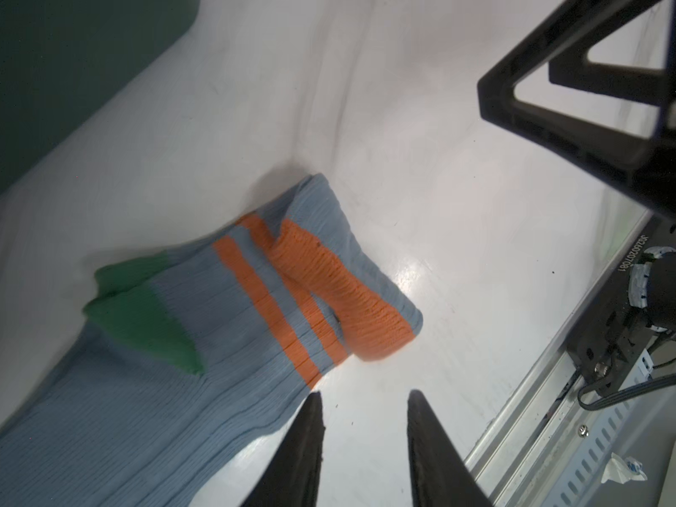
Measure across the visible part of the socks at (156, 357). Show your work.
Real span ≈ 10.9 cm
Endpoints: (95, 274), (231, 459)
Apparent span = √((231 - 95)² + (459 - 274)²) = 230 px
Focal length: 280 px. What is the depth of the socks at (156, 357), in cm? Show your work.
Depth = focal length × real span / apparent span = 280 × 10.9 / 230 = 13.3 cm
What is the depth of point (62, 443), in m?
0.126
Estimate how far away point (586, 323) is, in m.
0.234
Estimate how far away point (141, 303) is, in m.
0.125
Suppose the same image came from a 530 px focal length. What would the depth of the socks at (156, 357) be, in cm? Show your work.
Depth = focal length × real span / apparent span = 530 × 10.9 / 230 = 25.1 cm
